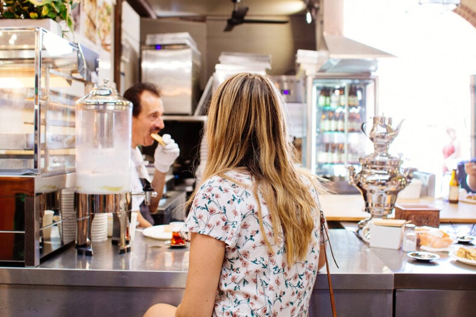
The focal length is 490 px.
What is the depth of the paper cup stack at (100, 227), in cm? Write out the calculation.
Edge pixels: (100, 213), (99, 242)
Real size ≈ 13.6 cm
Apparent size = sqrt((100 - 99)^2 + (242 - 213)^2) = 29 px
Distance from the camera = focal length * real size / apparent size = 490 * 13.6 / 29 = 229.8 cm
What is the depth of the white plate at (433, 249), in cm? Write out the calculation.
Edge pixels: (419, 248), (451, 249)
Real size ≈ 14.6 cm
Apparent size = sqrt((451 - 419)^2 + (249 - 248)^2) = 32 px
Distance from the camera = focal length * real size / apparent size = 490 * 14.6 / 32 = 223.6 cm
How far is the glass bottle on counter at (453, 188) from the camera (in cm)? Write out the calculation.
Edge pixels: (455, 169), (453, 203)
Real size ≈ 29.2 cm
Apparent size = sqrt((455 - 453)^2 + (203 - 169)^2) = 34 px
Distance from the camera = focal length * real size / apparent size = 490 * 29.2 / 34 = 420.8 cm
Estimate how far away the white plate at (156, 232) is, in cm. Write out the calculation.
Edge pixels: (141, 233), (171, 231)
Real size ≈ 14.7 cm
Apparent size = sqrt((171 - 141)^2 + (233 - 231)^2) = 30 px
Distance from the camera = focal length * real size / apparent size = 490 * 14.7 / 30 = 240.1 cm
